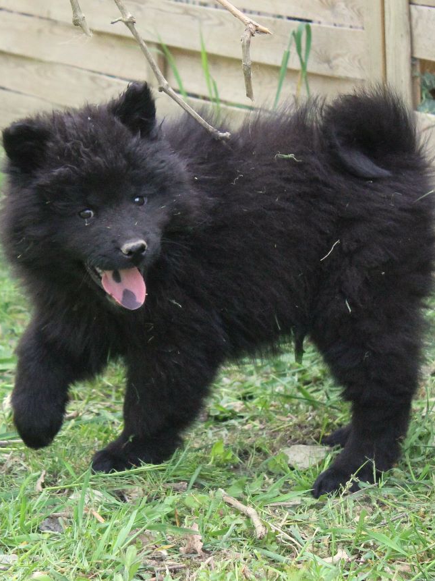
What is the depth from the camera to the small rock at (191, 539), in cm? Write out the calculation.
Opposite edges: (194, 522), (194, 555)
True size across the line of sight ≈ 10.5 cm
Size in pixels = 555 - 522 = 33 px
Focal length ≈ 860 px
Depth = focal length * true size / size in pixels = 860 * 10.5 / 33 = 273.6 cm
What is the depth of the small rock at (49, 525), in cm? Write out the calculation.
Opposite edges: (39, 526), (63, 526)
True size across the line of sight ≈ 8.2 cm
Size in pixels = 63 - 39 = 24 px
Depth = focal length * true size / size in pixels = 860 * 8.2 / 24 = 293.8 cm
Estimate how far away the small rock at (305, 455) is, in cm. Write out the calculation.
Opposite edges: (281, 450), (329, 450)
True size across the line of sight ≈ 20.2 cm
Size in pixels = 329 - 281 = 48 px
Depth = focal length * true size / size in pixels = 860 * 20.2 / 48 = 361.9 cm
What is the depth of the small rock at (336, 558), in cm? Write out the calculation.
Opposite edges: (326, 562), (346, 551)
True size across the line of sight ≈ 7.2 cm
Size in pixels = sqrt((346 - 326)^2 + (562 - 551)^2) = 23 px
Depth = focal length * true size / size in pixels = 860 * 7.2 / 23 = 269.2 cm
